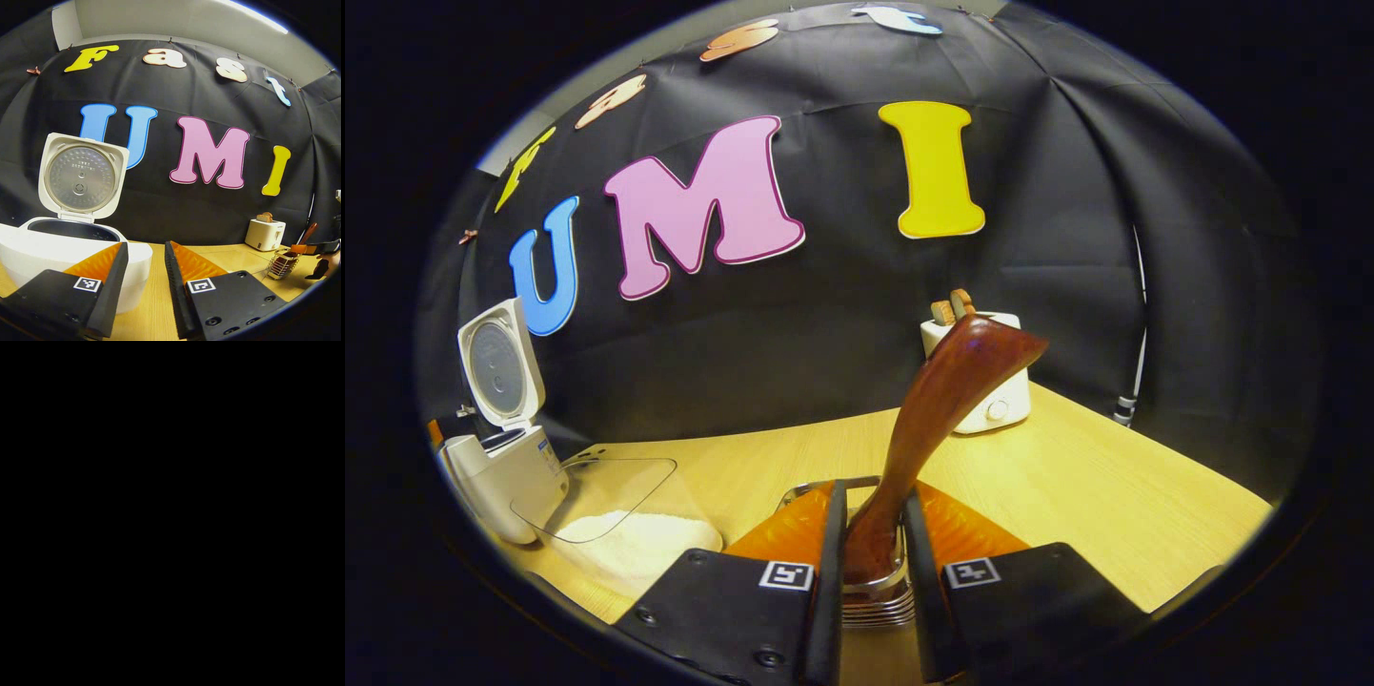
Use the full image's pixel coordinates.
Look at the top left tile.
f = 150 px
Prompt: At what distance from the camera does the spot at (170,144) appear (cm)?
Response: The range from the camera to the spot at (170,144) is 59.5cm.

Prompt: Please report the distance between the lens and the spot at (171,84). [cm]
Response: In this image, the depth of the spot at (171,84) is roughly 60.4cm.

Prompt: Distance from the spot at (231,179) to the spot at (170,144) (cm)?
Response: The Euclidean distance from the spot at (170,144) to the spot at (231,179) measures 31.3cm.

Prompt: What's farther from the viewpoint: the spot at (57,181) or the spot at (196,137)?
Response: Of the two, the spot at (57,181) and the spot at (196,137), the farther is the spot at (196,137).

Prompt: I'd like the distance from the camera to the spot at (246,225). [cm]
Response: In this image, the depth of the spot at (246,225) is roughly 66.7cm.

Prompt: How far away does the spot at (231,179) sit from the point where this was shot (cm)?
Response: The camera depth at the spot at (231,179) is 63.1cm.

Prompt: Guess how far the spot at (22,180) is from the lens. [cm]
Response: The estimated depth of the spot at (22,180) from the camera is 46.4cm.

